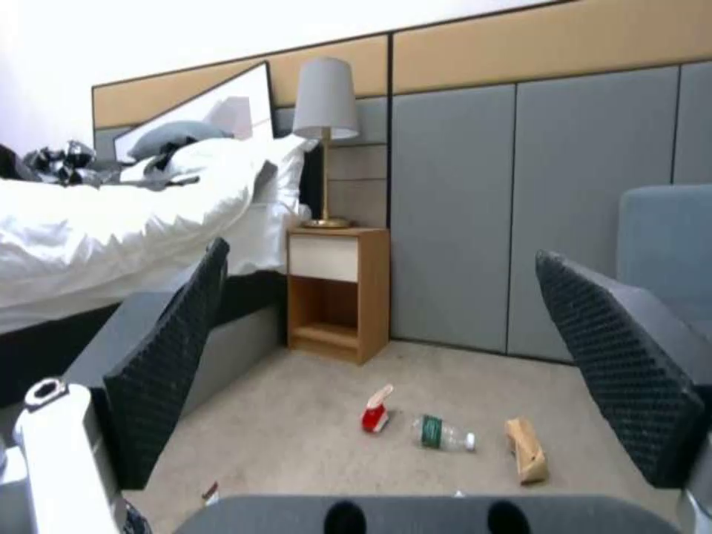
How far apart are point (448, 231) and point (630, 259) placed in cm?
67.9

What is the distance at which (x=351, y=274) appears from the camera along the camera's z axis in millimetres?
1475

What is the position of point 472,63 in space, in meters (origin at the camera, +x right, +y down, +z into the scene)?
(0.498, -0.657, 1.552)

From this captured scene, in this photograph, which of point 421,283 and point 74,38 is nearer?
point 421,283

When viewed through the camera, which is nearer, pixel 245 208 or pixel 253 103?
pixel 245 208

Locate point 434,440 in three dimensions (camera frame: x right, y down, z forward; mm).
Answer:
(210, 350, 967)

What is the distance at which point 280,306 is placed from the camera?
168.9 cm

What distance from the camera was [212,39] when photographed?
6.708 feet

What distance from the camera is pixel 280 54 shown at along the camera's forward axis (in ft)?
6.096

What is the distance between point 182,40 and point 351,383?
6.015 ft

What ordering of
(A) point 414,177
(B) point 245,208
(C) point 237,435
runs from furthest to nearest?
(A) point 414,177 > (B) point 245,208 > (C) point 237,435

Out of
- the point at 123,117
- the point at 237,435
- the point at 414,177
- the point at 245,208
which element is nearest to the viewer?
the point at 237,435

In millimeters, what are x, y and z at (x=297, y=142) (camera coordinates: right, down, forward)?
(-285, -446, 1740)

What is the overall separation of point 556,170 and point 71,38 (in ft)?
10.041

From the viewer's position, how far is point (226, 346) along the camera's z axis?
1309mm

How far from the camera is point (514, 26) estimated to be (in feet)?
4.849

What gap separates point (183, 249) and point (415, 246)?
1.018 m

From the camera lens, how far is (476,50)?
153.9 cm

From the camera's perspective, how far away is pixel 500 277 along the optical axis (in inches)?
62.69

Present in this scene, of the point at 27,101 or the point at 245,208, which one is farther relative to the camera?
the point at 27,101

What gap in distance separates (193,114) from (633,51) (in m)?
2.083

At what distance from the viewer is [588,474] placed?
0.870 meters

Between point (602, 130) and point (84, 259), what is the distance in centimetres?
172.7
